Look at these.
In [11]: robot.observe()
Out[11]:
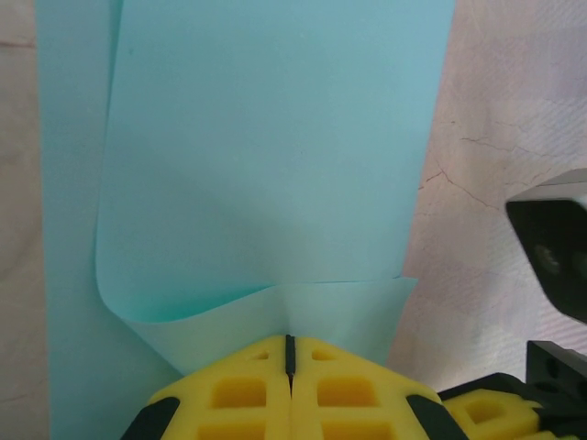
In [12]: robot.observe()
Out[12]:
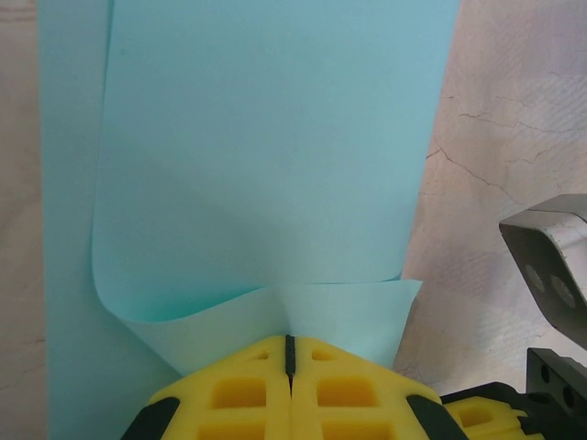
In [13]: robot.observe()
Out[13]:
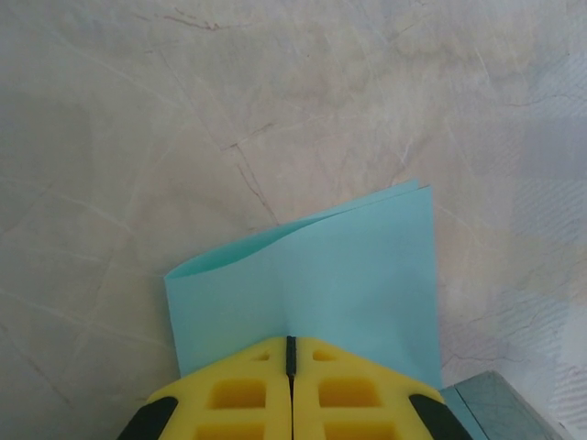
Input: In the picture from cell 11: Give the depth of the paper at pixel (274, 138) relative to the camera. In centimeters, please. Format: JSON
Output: {"estimate_cm": 8.0}
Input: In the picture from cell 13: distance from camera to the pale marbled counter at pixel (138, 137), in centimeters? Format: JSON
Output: {"estimate_cm": 6.6}
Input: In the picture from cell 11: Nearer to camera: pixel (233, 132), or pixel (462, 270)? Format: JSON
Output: {"estimate": "pixel (233, 132)"}
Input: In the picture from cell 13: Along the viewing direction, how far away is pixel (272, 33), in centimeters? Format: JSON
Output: {"estimate_cm": 8.1}
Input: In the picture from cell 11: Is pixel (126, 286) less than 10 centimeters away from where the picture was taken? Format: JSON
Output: {"estimate": true}
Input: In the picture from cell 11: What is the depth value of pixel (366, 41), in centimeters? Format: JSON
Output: {"estimate_cm": 9.1}
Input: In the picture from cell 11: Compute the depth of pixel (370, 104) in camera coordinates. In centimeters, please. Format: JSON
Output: {"estimate_cm": 9.7}
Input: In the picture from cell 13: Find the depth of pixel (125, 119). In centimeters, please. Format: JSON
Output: {"estimate_cm": 6.4}
